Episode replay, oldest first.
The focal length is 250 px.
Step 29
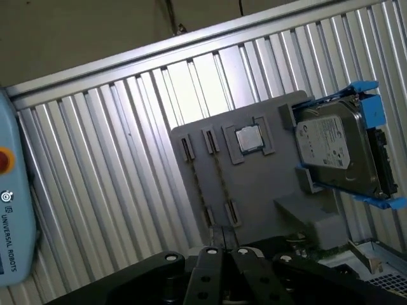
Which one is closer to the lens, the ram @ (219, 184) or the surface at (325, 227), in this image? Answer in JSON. {"result": "surface at (325, 227)"}
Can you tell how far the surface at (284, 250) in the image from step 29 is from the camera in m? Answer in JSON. {"result_m": 0.317}
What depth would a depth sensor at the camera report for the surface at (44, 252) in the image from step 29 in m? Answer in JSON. {"result_m": 0.374}
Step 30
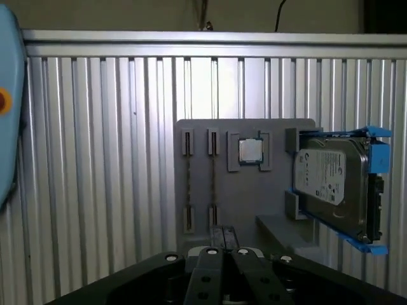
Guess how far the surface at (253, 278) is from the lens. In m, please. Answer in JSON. {"result_m": 0.086}
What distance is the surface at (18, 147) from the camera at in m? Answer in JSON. {"result_m": 0.352}
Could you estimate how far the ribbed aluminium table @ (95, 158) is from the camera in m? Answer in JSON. {"result_m": 0.361}
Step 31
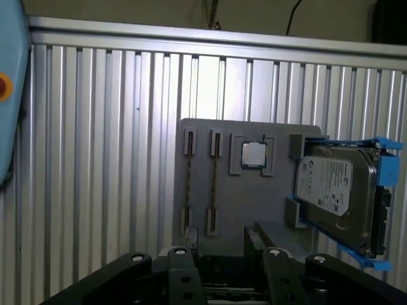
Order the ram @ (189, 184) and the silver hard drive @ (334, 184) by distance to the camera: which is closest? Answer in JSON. {"result": "silver hard drive"}
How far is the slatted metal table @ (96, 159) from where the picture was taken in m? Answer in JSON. {"result_m": 0.353}
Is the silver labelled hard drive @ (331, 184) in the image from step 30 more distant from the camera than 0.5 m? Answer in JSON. {"result": false}
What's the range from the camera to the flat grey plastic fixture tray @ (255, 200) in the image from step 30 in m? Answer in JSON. {"result_m": 0.373}
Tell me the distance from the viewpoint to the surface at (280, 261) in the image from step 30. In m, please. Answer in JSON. {"result_m": 0.101}
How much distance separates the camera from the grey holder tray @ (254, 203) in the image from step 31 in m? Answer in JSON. {"result_m": 0.364}
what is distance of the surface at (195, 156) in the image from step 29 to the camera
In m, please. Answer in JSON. {"result_m": 0.361}
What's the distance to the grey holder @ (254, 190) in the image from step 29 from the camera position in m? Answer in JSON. {"result_m": 0.370}
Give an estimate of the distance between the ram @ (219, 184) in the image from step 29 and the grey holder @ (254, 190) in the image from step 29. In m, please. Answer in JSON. {"result_m": 0.052}
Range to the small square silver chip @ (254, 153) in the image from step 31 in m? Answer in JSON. {"result_m": 0.348}
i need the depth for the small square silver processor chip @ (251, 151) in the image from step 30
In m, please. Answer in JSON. {"result_m": 0.356}
